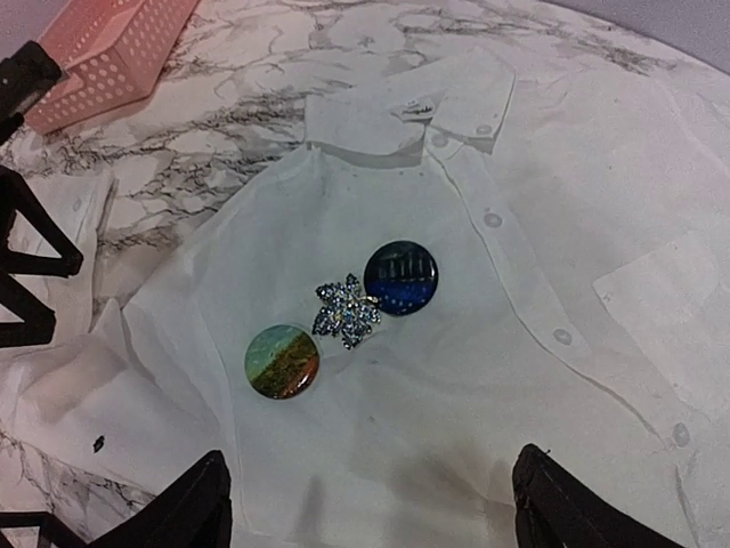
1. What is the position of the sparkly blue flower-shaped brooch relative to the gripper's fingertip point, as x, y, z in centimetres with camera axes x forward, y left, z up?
(13.2, 1.3, 2.9)
